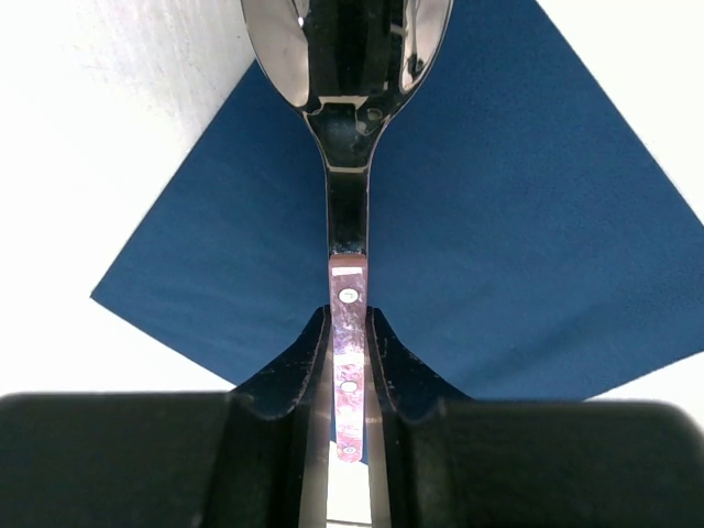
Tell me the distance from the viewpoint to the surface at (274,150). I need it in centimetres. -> 14 centimetres or so.
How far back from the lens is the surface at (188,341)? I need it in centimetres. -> About 20 centimetres.
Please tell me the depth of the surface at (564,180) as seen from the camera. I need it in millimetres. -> The depth is 135 millimetres.
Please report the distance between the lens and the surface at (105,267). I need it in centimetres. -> I'd say 18 centimetres.
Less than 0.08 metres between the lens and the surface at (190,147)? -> No
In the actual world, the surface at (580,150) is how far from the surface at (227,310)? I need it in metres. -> Approximately 0.15 metres.
